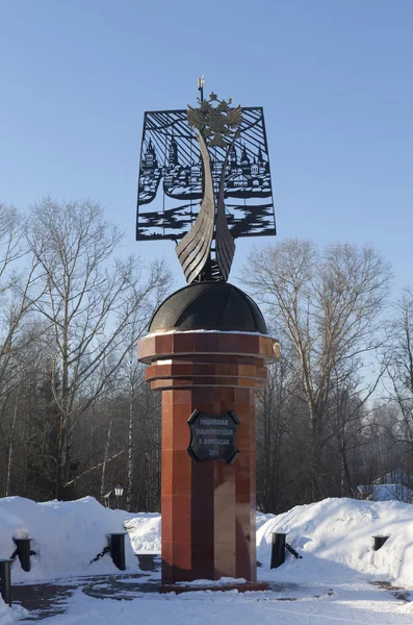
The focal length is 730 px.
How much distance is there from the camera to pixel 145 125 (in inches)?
915

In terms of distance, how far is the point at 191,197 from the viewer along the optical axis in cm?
2111

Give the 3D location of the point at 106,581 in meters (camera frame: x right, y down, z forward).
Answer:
(-1.64, 4.42, 12.05)

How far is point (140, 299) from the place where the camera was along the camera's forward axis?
28.7 meters

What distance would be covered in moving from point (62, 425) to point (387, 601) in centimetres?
1791

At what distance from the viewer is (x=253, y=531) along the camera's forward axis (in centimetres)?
1125

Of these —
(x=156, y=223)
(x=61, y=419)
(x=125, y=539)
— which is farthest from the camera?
(x=61, y=419)

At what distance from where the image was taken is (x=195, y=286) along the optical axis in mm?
12008

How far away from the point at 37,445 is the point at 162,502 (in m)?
23.4

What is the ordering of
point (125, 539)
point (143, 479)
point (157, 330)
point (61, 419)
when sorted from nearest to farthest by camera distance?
point (157, 330) < point (125, 539) < point (61, 419) < point (143, 479)

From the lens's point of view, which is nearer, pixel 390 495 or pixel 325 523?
pixel 325 523

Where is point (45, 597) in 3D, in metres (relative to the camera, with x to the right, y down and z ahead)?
(-2.37, 4.18, 10.77)

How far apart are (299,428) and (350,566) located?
22227 millimetres

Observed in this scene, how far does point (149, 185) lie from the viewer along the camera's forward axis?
2072cm

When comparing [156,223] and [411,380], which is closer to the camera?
[156,223]

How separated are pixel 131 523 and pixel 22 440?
15828 mm

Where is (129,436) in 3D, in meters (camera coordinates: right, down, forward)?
(-3.11, 5.02, 29.62)

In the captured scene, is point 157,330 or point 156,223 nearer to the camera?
point 157,330

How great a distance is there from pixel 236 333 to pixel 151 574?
5006 millimetres

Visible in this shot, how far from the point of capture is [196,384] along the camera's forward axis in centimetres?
1121

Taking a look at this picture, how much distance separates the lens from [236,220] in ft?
68.2

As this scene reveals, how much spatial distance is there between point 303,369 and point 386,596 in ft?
65.9

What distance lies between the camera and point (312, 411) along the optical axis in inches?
1219
